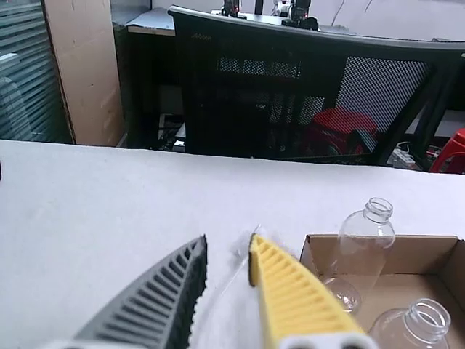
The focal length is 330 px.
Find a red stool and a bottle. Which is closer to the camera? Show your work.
Red stool: pixel (454, 148), depth ≈ 174.9 cm
Bottle: pixel (367, 236), depth ≈ 26.4 cm
Depths: 26.4 < 174.9
Answer: bottle
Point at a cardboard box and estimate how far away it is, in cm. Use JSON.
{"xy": [425, 265], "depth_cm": 34.8}
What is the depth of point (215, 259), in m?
0.358
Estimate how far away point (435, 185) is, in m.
0.527
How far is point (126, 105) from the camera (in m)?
1.740
